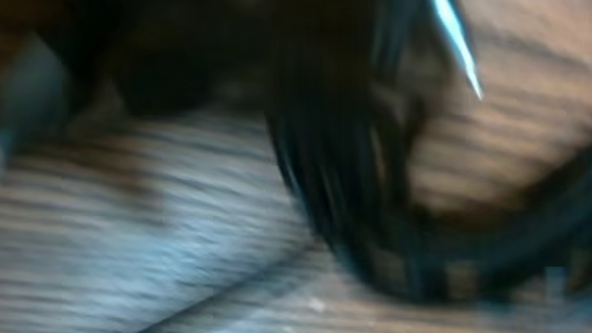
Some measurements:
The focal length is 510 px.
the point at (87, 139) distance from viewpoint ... 10.1 cm.
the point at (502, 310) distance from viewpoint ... 14.3 cm.
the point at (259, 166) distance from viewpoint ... 11.1 cm.
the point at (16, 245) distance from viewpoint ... 10.7 cm.
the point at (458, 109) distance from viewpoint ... 11.4 cm.
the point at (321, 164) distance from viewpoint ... 11.3 cm.
